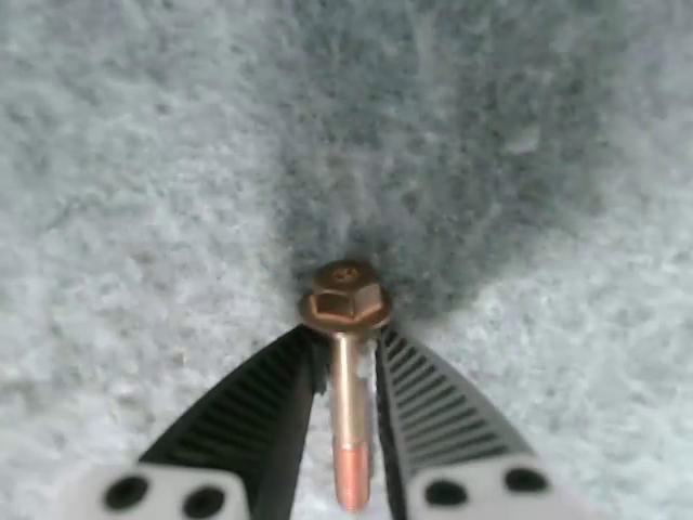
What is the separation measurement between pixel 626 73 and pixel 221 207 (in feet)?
0.246

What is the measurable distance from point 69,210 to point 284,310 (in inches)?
1.81

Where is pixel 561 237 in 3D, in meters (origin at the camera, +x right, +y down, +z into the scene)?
(0.041, -0.004, 0.094)

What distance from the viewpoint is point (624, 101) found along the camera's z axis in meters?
0.084

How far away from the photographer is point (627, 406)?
0.358 feet

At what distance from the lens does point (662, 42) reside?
0.080 metres

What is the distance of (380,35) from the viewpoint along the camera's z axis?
0.081 m

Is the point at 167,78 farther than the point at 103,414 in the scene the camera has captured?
No

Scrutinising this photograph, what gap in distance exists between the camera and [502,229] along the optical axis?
9.3 centimetres

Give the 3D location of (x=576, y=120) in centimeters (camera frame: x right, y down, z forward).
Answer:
(4.0, -2.4, 8.5)

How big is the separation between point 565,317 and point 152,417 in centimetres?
9.6

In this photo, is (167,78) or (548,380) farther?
(548,380)

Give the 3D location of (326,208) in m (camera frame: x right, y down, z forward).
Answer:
(-0.004, -0.010, 0.093)

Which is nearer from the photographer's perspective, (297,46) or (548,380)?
(297,46)

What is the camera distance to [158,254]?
98 mm

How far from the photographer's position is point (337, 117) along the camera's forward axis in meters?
0.087

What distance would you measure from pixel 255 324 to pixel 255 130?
0.041 m

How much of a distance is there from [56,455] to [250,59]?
0.355ft

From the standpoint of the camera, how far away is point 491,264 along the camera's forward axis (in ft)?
0.317

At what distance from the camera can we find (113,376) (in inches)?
4.39

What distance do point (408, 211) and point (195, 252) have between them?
0.043 metres
